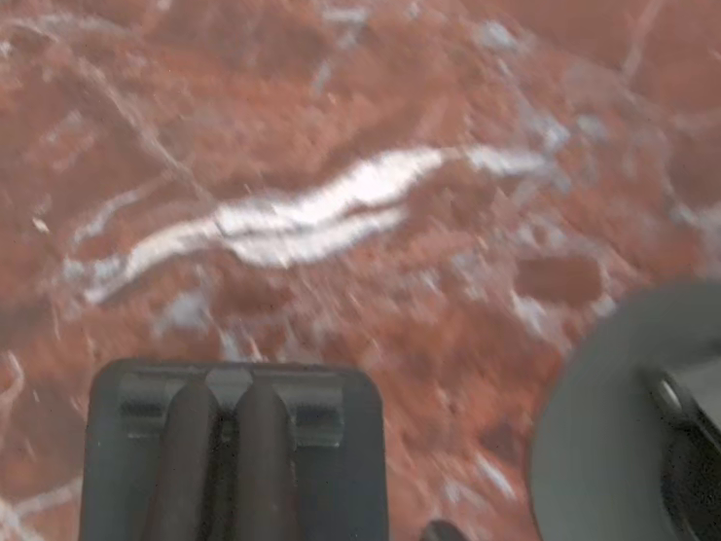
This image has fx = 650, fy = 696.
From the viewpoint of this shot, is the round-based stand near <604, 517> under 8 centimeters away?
Nope
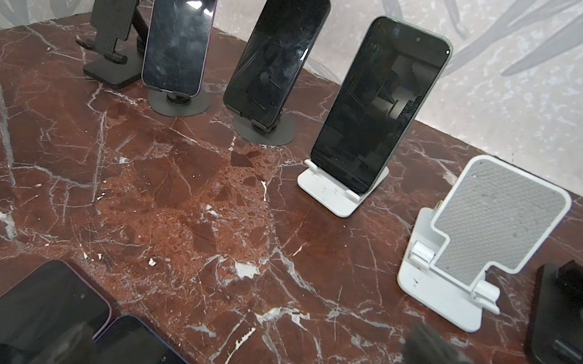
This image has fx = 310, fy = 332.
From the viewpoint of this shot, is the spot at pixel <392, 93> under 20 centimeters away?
Nope
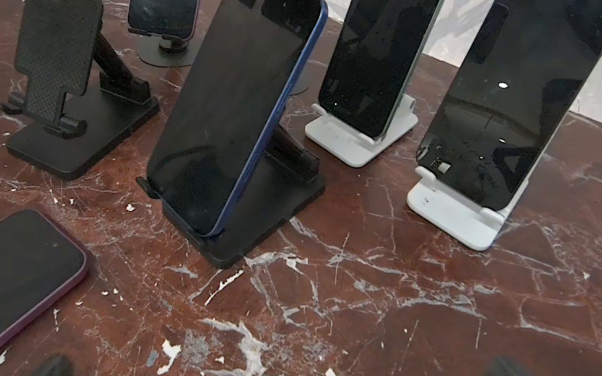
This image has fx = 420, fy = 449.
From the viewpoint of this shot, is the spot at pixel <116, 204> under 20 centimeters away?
Nope
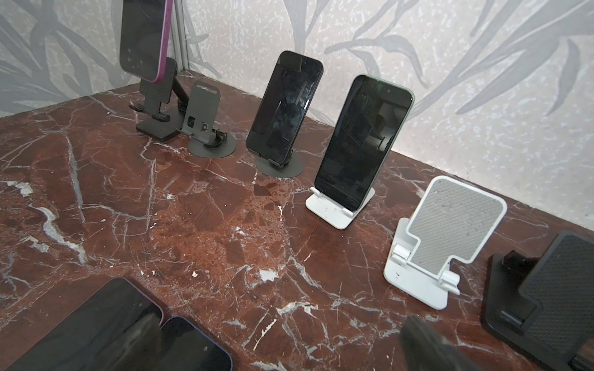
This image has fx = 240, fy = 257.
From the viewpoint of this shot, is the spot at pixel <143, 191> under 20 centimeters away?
Nope
